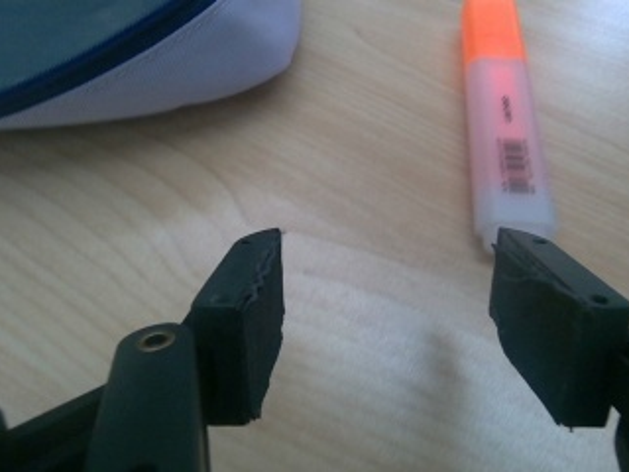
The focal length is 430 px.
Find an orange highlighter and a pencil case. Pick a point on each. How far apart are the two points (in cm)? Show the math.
Orange highlighter: pixel (510, 172), depth ≈ 14.4 cm
Pencil case: pixel (83, 61), depth ≈ 12.7 cm
Gap in the image plane ≈ 13.7 cm
Depth gap = 14.4 - 12.7 = 1.7 cm
Distance = √(gap in the image plane² + depth gap²) = √(13.7² + 1.7²) = 13.8 cm
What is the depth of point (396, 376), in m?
0.128
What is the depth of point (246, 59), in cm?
15.2
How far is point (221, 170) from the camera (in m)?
0.162
